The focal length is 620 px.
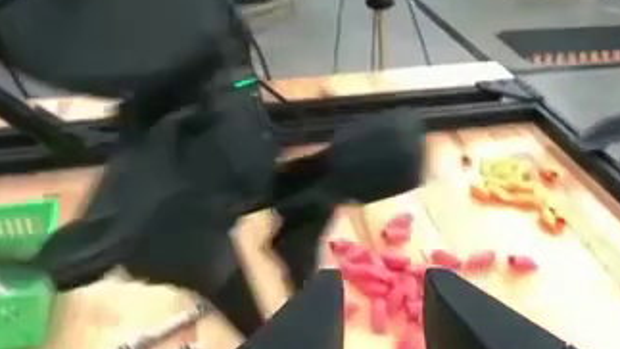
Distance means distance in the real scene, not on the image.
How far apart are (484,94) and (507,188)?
0.20 metres

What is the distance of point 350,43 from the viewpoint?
315.1 cm

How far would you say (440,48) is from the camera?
127.27 inches

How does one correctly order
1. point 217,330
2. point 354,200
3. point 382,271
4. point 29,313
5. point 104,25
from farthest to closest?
1. point 382,271
2. point 217,330
3. point 29,313
4. point 354,200
5. point 104,25

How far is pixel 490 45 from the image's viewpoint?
325.2 cm

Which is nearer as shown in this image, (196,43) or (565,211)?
(196,43)

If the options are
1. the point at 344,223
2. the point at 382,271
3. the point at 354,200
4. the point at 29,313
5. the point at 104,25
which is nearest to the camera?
the point at 104,25

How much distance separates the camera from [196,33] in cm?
19.6

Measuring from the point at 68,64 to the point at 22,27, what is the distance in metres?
0.02

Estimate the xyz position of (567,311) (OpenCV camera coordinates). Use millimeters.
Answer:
(188, 100, 446)

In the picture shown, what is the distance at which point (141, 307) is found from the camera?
45.7 cm

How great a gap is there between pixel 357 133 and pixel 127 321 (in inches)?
10.62

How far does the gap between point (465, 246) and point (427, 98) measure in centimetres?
26.8

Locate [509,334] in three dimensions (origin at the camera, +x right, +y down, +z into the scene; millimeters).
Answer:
(25, 20, 78)

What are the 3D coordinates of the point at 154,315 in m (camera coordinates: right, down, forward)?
(-0.112, 0.102, 0.451)

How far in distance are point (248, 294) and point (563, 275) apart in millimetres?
287

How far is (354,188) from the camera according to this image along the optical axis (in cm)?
25.6

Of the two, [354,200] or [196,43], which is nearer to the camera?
[196,43]

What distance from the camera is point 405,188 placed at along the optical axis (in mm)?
253

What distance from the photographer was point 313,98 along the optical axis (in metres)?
0.73

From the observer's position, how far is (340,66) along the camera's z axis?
9.551 feet

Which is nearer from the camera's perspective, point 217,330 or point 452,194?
point 217,330

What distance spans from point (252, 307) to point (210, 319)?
14.7 cm
